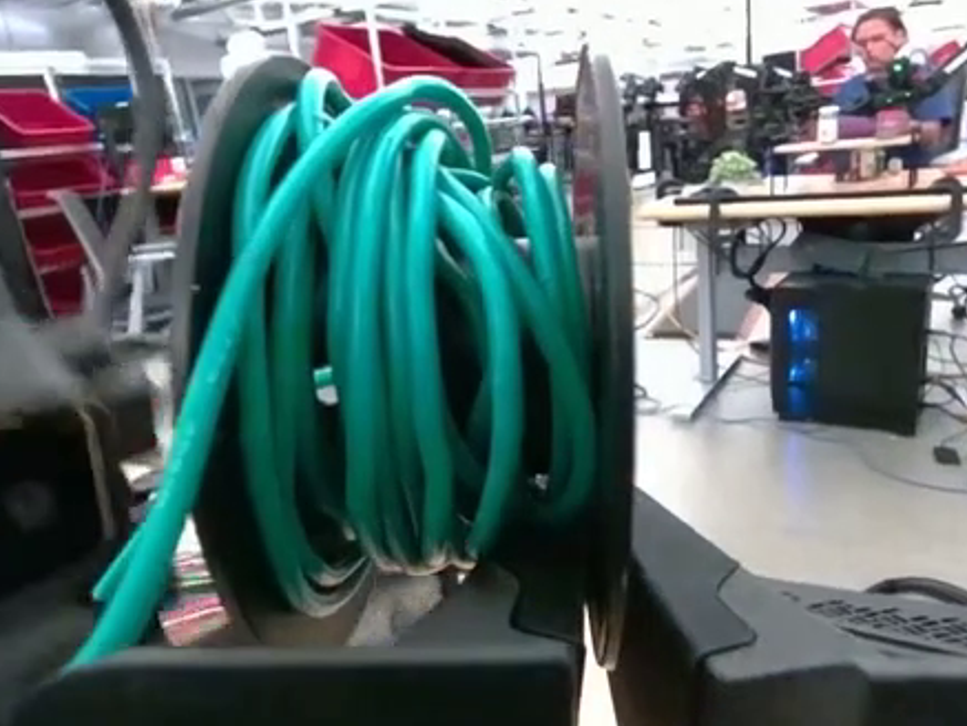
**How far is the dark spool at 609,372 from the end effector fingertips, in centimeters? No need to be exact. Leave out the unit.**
3

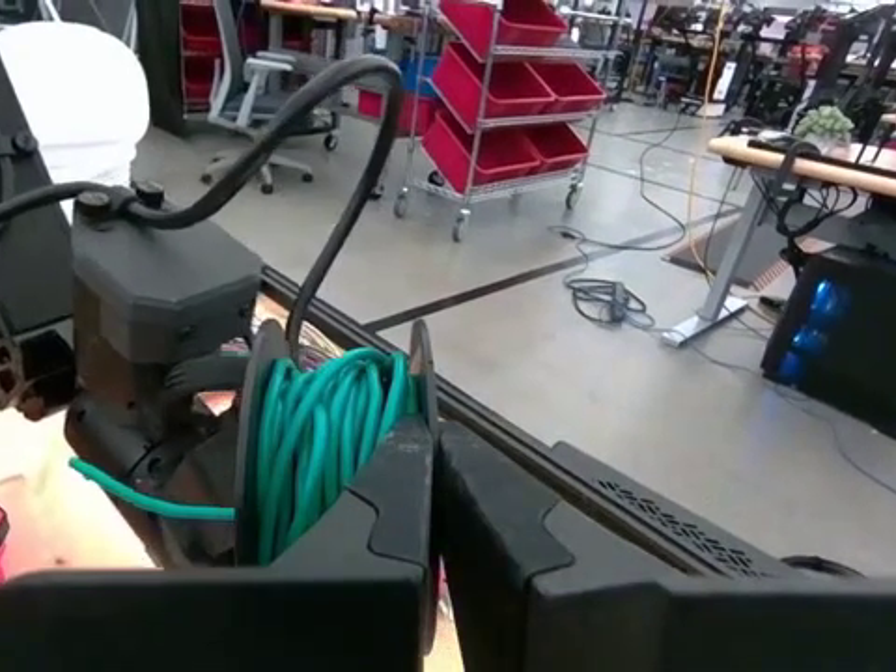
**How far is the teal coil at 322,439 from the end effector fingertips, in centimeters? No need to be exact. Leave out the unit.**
2

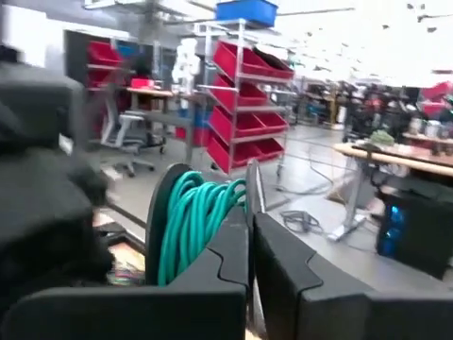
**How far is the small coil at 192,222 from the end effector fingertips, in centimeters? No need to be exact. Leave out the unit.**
2

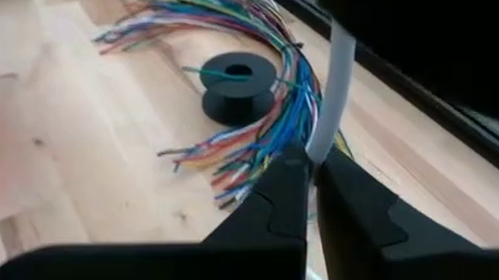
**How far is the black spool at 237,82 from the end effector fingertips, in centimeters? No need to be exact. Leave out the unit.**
24

